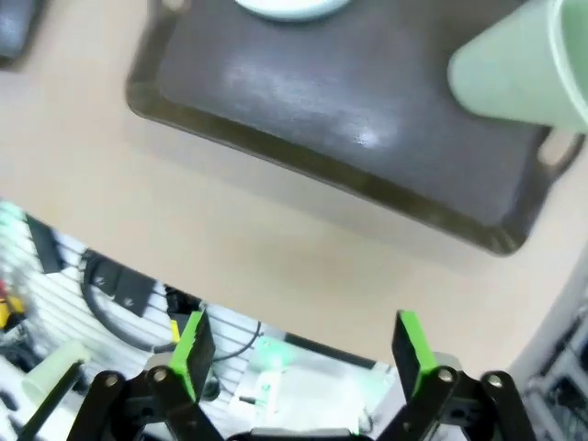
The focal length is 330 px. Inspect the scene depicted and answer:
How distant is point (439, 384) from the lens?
0.086 meters

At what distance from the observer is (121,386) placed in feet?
0.272

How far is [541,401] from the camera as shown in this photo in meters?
1.272

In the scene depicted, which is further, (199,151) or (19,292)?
(19,292)

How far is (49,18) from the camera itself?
24.6 cm

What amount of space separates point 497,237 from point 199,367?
0.281 metres

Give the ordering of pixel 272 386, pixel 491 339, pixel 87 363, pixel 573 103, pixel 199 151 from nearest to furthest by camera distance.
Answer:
1. pixel 573 103
2. pixel 199 151
3. pixel 491 339
4. pixel 272 386
5. pixel 87 363

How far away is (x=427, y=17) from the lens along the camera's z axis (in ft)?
0.773

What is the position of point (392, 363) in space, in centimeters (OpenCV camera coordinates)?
(10.3, 14.8, 33.5)

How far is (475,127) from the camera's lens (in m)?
0.259

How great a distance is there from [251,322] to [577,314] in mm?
1751

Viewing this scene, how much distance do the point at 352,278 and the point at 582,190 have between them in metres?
0.276

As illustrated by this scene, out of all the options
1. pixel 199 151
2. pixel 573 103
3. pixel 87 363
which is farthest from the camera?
pixel 87 363

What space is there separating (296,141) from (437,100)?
0.128 meters

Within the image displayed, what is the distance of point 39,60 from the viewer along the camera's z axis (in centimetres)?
26.0

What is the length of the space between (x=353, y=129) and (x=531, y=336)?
0.325m

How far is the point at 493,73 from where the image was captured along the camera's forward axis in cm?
16.5

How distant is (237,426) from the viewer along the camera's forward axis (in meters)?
0.576

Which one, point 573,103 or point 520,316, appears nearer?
point 573,103

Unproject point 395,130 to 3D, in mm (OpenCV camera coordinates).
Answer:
(82, -82, 265)

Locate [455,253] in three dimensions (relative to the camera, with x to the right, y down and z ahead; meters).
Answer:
(0.151, 0.024, 0.297)

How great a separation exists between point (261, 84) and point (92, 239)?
0.241m

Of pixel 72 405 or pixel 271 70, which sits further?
pixel 72 405
